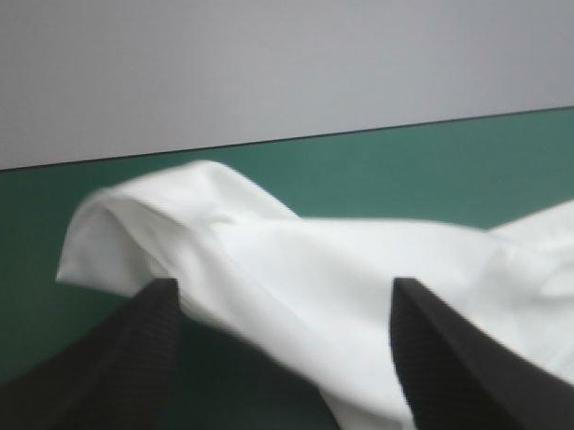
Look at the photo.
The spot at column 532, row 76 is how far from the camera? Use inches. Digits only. 14.5
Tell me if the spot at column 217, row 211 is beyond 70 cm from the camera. Nope
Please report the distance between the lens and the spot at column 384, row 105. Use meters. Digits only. 0.346
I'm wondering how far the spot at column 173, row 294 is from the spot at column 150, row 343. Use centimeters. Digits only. 1.6
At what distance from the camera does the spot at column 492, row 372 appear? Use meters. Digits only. 0.077
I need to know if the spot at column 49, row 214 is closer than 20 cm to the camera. Nope
